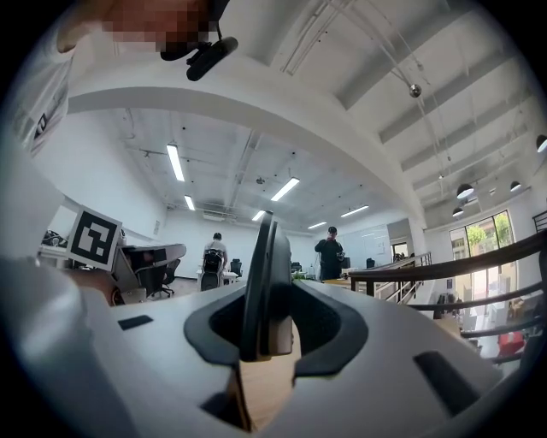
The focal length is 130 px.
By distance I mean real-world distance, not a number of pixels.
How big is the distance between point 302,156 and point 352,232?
452.1 centimetres

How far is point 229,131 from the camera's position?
2361mm

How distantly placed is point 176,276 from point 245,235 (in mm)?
3775

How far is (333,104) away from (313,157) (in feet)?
5.421

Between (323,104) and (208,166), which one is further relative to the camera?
(208,166)

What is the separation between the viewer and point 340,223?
6.400m

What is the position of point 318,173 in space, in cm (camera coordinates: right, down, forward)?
(133.6, -139.3, 390.5)

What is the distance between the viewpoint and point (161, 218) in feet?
15.217

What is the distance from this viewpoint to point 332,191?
4813 mm

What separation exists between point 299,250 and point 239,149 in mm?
6160

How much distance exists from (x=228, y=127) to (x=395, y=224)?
6.451 metres

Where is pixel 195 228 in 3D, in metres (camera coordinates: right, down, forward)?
(-3.809, 0.566, 5.452)

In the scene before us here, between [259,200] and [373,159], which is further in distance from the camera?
[259,200]

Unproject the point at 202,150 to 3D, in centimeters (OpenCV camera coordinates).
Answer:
(-187.6, -165.8, 278.4)

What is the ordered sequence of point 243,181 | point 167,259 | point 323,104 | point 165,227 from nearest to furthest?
point 167,259
point 323,104
point 243,181
point 165,227

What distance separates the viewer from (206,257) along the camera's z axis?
2118mm

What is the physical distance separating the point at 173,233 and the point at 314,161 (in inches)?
252.37

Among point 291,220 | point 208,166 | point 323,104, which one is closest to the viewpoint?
point 323,104

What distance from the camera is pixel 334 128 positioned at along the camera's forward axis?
51.58 inches

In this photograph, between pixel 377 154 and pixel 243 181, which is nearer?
pixel 377 154

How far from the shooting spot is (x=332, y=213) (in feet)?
22.366

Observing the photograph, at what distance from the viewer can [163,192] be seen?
168.74 inches

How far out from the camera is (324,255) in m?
2.444
